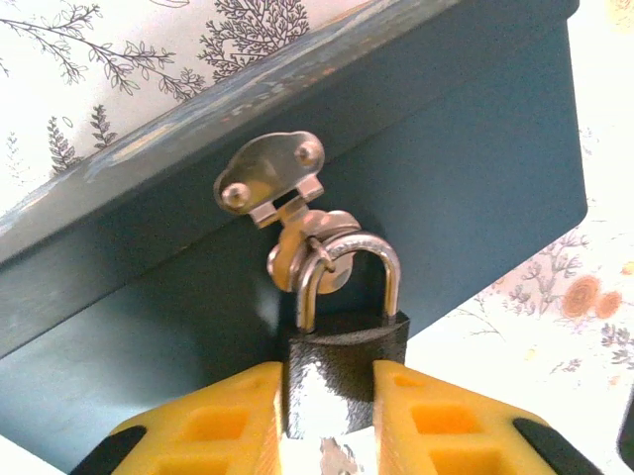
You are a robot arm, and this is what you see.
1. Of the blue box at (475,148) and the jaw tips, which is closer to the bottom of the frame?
the jaw tips
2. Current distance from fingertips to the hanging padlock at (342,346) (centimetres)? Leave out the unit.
1.2
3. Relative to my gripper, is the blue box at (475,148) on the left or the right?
right
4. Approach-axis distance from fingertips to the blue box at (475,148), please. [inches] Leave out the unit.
1.2
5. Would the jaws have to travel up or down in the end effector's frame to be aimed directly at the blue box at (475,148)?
up
